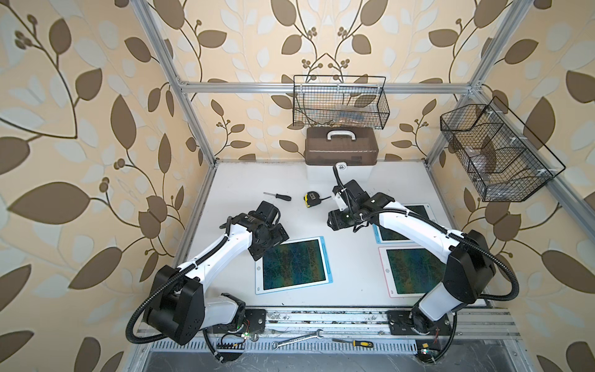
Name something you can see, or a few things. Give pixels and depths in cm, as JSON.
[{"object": "small black screwdriver", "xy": [278, 196], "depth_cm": 107.3}]
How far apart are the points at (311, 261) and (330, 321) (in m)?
0.21
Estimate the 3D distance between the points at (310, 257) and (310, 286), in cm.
10.4
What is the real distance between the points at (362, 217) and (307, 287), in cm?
39.8
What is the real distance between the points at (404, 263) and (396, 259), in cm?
3.1
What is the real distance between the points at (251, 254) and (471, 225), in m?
0.91
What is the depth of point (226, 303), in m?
0.62
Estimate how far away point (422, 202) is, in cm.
106.8
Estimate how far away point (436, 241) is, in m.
0.48
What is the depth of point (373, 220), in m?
0.60
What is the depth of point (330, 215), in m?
0.78
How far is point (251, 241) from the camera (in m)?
0.59
